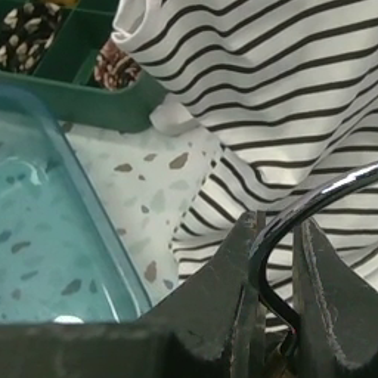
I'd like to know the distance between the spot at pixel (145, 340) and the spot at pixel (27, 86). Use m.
0.608 m

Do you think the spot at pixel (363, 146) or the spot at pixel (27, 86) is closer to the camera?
the spot at pixel (363, 146)

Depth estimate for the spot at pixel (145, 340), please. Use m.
0.035 m

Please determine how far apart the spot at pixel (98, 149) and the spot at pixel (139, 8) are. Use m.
0.300 m

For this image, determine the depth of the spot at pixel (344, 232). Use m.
0.494 m

